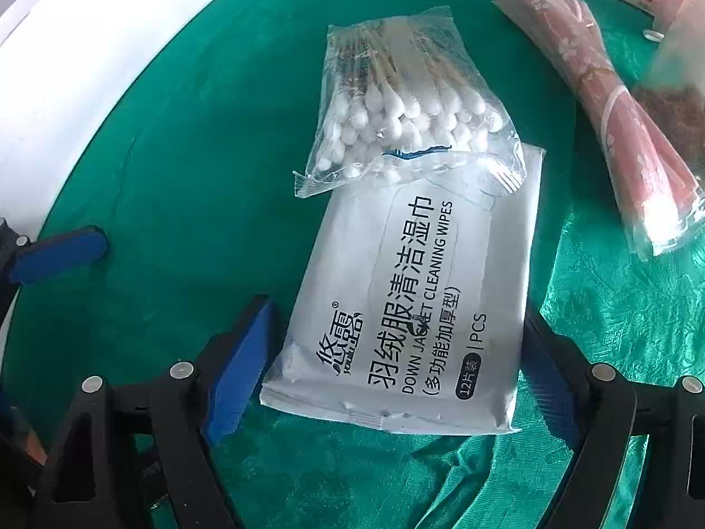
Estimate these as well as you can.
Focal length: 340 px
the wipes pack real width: 73 mm.
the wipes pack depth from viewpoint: 100 mm.
